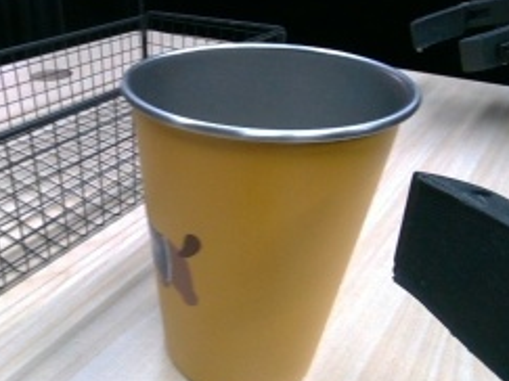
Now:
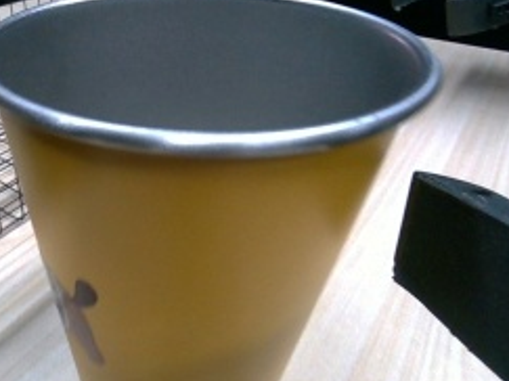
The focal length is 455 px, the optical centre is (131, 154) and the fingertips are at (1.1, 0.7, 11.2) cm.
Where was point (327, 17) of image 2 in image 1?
[344, 62]
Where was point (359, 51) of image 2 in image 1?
[366, 84]
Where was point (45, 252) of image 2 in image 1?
[156, 219]
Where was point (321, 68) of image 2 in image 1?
[342, 97]
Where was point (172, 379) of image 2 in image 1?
[247, 312]
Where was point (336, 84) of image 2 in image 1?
[354, 109]
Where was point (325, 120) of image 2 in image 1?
[345, 124]
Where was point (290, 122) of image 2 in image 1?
[322, 125]
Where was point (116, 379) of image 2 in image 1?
[205, 316]
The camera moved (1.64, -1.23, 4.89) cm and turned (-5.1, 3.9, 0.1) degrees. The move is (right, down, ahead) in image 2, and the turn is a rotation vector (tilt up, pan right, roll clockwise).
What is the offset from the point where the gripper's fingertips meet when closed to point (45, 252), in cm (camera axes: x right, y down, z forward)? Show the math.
Match in image 1: (156, 219)
Lens distortion: small
Corrected for the turn = (156, 219) rotated by (5.1, -3.9, -0.1) degrees = (125, 178)
Shift in x = 125 − 45 = 80 px
Pixels from centre = 125 − 131 = -6 px
Depth = (focal length × move right − pixels from centre × move ahead) ÷ shift = (455 × 1.64 − (-6) × 4.89) ÷ 80 = (746.2 − (-29.34)) ÷ 80 = 775.54 ÷ 80 = 9.7 cm
Right of the camera = (x − centre x) × depth ÷ focal length = (45 − 131) × 9.7 ÷ 455 = -1.8 cm
Down from the camera = (y − centre y) × depth ÷ focal length = (252 − 154) × 9.7 ÷ 455 = 2.1 cm
From the fingertips = (right, down, depth) − fingertips = (-1.8, 2.1, 9.7) − (1.1, 0.7, 11.2) = (-2.9, 1.4, -1.5) cm
If I closed now, would that point be between the fingertips? maybe
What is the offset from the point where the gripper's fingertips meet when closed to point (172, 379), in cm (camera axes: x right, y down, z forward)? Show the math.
Match in image 1: (247, 312)
Lens distortion: small
Corrected for the turn = (247, 312) rotated by (5.1, -3.9, -0.1) degrees = (212, 266)
Shift in y = 266 − 379 = -113 px
Pixels from centre = 266 − 154 = 112 px
Depth = (focal length × move down − pixels from centre × move ahead) ÷ shift = (455 × (-1.23) − 112 × 4.89) ÷ (-113) = (-559.65 − 547.68) ÷ (-113) = -1107.33 ÷ (-113) = 9.8 cm
Right of the camera = (x − centre x) × depth ÷ focal length = (172 − 131) × 9.8 ÷ 455 = 0.9 cm
Down from the camera = (y − centre y) × depth ÷ focal length = (379 − 154) × 9.8 ÷ 455 = 4.8 cm
From the fingertips = (right, down, depth) − fingertips = (0.9, 4.8, 9.8) − (1.1, 0.7, 11.2) = (-0.2, 4.1, -1.4) cm
If I closed now, would that point be between the fingertips? no
